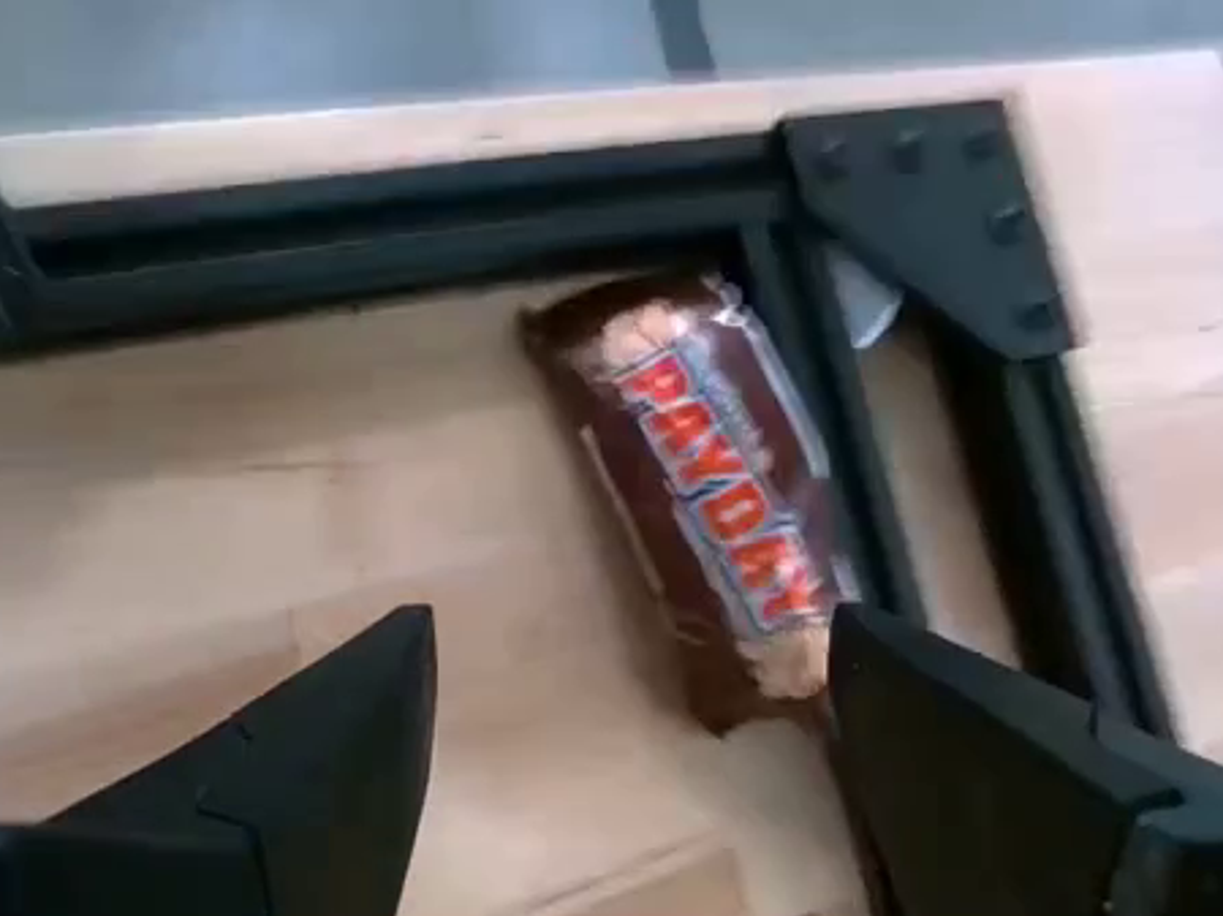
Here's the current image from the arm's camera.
Question: Before the grasp: does the dark brown candy bar fit within a 1.8 centimetres grip aperture? Answer yes or no.
Answer: no

Question: how big is the dark brown candy bar lengthwise
A rough figure will do. Say it as you would aloud.
Answer: nine centimetres

